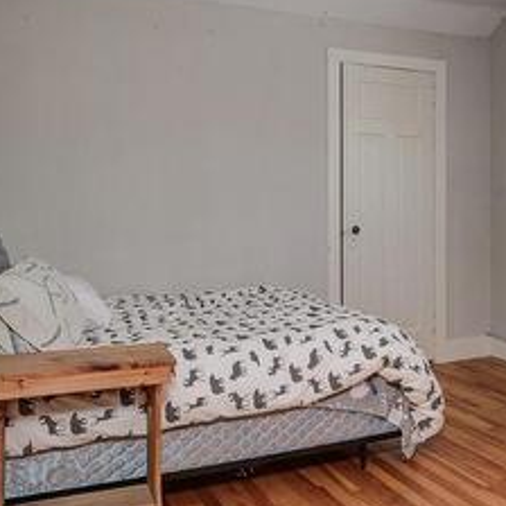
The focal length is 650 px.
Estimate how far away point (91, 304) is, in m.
3.037
